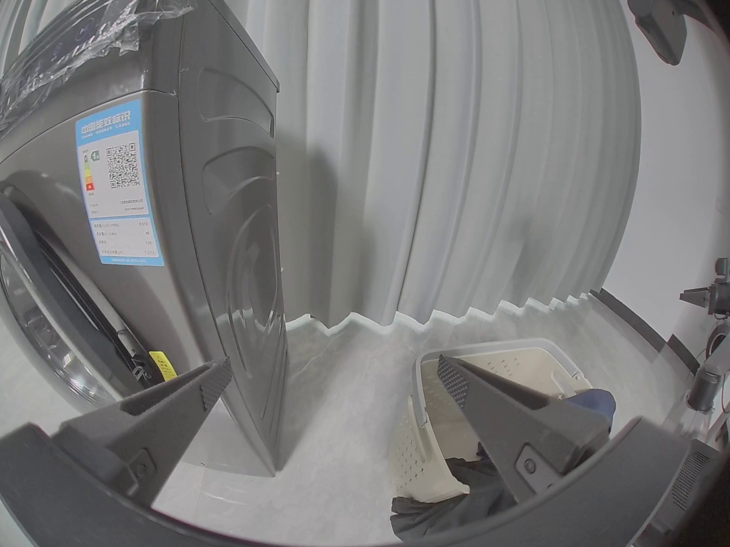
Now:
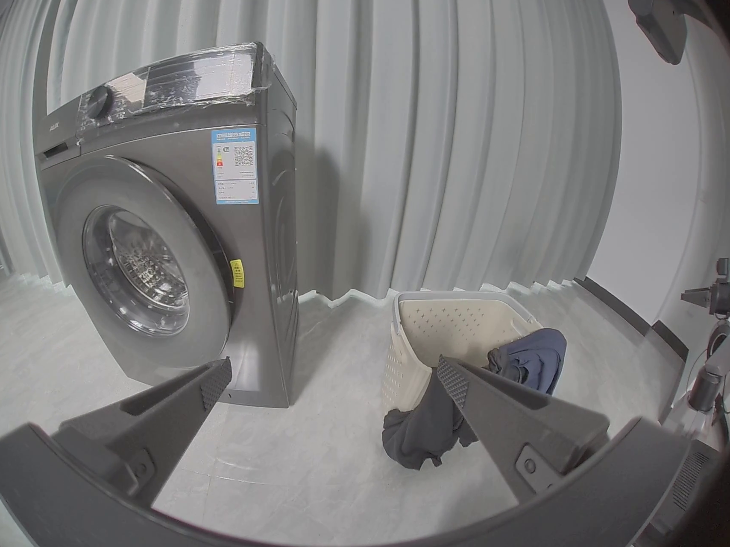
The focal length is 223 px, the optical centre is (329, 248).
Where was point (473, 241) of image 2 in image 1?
[493, 257]
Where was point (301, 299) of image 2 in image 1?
[290, 326]
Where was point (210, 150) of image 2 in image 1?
[77, 161]
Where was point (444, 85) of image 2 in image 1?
[467, 69]
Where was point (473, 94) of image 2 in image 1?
[499, 83]
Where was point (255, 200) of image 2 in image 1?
[156, 258]
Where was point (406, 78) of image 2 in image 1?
[423, 57]
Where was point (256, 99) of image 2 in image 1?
[142, 36]
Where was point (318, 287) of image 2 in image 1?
[312, 311]
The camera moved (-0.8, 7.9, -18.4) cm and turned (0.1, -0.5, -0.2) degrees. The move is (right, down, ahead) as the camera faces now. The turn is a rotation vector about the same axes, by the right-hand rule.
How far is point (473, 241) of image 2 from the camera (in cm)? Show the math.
Match in image 1: (493, 257)
Lens distortion: too large to triangulate
Depth ≈ 103.3 cm
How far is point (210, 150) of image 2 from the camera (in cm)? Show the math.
Match in image 1: (77, 161)
Lens distortion: too large to triangulate
Depth ≈ 28.2 cm
